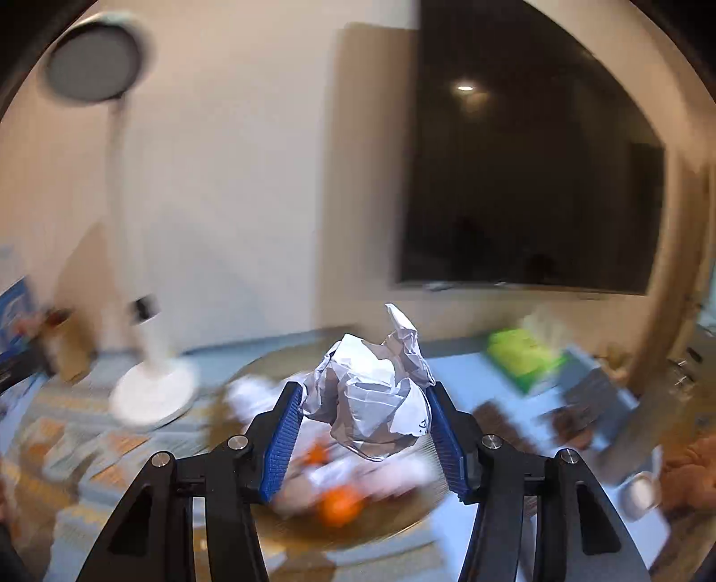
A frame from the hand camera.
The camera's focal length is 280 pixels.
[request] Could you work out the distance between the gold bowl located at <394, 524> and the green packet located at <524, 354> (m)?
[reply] 0.35
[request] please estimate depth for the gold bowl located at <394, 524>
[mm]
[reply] 220
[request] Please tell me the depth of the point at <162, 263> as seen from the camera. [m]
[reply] 0.35
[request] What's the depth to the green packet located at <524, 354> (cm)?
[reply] 41
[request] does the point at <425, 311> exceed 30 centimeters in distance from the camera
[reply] yes
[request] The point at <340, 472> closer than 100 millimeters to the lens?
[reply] no
